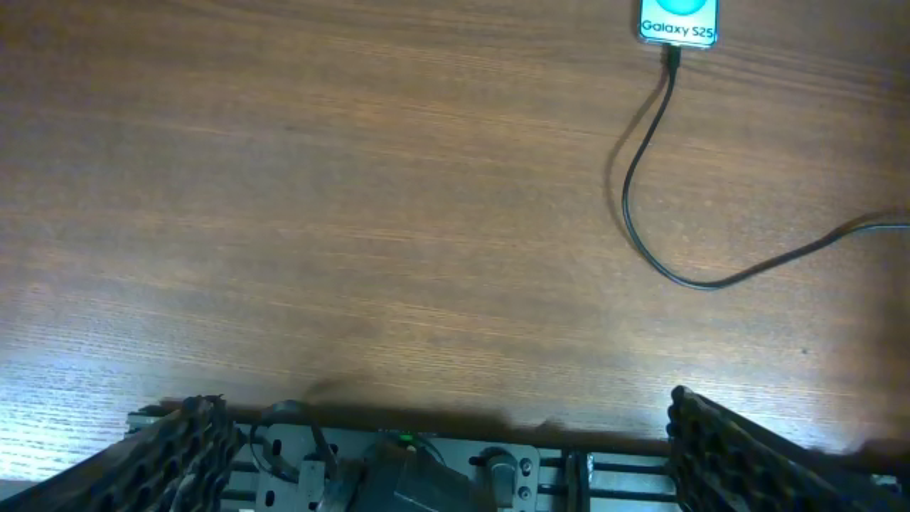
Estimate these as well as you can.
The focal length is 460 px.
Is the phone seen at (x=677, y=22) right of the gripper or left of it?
right
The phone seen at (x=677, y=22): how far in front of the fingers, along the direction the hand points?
0.381 m
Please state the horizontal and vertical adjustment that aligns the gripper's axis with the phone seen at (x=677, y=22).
right: 0.194 m / up: 0.081 m
